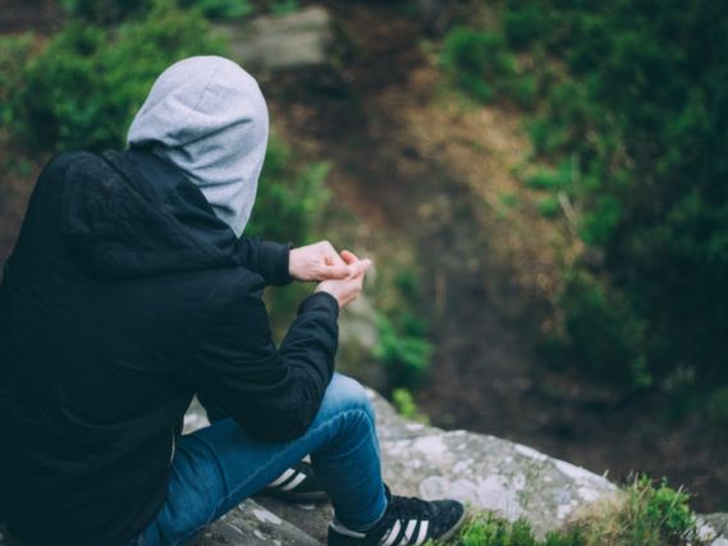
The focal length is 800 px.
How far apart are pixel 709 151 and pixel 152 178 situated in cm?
510

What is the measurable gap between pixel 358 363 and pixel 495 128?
9.65 ft

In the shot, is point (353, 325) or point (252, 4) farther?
point (252, 4)

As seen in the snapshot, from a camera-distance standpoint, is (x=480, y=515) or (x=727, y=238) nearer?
(x=480, y=515)

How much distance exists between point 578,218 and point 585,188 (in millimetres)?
289

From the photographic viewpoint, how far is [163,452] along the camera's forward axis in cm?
248

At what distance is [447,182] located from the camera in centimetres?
725

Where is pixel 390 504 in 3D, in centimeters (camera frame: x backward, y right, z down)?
(-328, 11, 95)

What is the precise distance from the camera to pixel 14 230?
537cm

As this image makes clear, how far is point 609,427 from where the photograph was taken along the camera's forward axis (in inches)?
229

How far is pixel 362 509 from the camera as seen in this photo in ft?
10.3

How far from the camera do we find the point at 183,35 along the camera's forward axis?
237 inches

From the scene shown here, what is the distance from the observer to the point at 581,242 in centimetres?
662

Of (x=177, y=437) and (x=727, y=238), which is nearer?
(x=177, y=437)

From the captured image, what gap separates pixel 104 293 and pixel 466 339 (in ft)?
14.8

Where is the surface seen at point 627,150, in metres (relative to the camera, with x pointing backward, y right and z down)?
(-6.83, 2.23, -1.04)

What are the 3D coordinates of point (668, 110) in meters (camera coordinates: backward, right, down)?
(-6.79, 2.56, -1.37)

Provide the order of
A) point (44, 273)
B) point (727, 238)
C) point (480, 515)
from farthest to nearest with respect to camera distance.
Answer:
1. point (727, 238)
2. point (480, 515)
3. point (44, 273)

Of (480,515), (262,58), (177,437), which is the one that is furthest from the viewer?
(262,58)

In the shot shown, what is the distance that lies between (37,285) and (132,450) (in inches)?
22.1

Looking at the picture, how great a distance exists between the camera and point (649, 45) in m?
7.00

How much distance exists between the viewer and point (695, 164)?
6.27 meters

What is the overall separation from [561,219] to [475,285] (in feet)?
3.13
